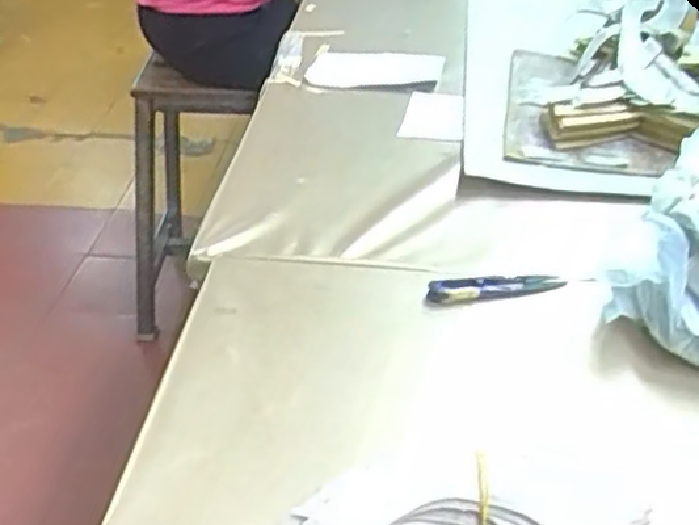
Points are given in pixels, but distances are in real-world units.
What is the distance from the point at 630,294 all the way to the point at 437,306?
12.8 cm

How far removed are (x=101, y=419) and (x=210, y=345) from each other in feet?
3.314

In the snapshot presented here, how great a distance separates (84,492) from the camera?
53.00 inches

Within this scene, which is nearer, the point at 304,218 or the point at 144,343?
the point at 304,218

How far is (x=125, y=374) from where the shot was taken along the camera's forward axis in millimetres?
1592

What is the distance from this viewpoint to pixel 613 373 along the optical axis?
543 mm

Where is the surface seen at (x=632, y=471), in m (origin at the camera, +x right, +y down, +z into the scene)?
(0.170, 0.125, 0.505)

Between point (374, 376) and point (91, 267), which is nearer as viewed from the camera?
point (374, 376)

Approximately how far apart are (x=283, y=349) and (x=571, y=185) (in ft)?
1.069

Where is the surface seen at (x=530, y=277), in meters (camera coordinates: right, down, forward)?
(0.131, 0.011, 0.610)

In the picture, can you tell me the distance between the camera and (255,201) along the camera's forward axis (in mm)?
725

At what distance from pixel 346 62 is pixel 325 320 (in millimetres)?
459

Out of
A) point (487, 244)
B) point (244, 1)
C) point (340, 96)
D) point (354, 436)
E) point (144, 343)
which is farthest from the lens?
point (144, 343)

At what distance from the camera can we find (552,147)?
775 mm

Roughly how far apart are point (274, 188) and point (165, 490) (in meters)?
0.339

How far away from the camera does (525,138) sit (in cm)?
79.2

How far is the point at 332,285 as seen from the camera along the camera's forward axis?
611 millimetres

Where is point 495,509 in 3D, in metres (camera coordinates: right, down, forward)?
(0.072, 0.123, 0.420)

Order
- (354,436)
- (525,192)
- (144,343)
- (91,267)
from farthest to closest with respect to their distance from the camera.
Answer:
(91,267), (144,343), (525,192), (354,436)

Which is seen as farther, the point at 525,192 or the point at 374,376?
the point at 525,192

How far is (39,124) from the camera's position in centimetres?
232.8

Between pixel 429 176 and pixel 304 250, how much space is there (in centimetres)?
15.9

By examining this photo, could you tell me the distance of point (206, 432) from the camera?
490mm
